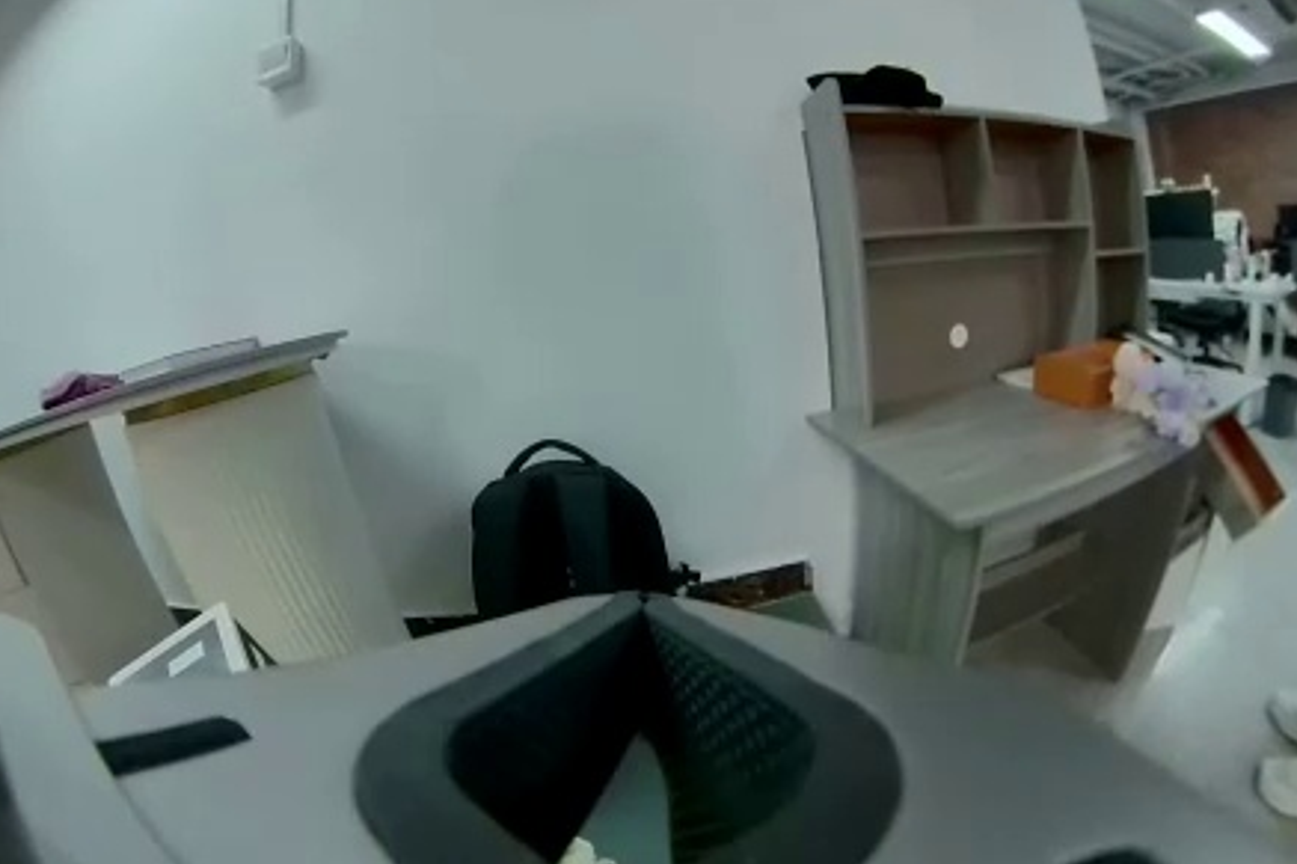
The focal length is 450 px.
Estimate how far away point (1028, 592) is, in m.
0.925
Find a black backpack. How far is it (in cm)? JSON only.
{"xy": [562, 527], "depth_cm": 62.4}
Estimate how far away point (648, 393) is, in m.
0.829
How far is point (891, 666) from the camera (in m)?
0.069
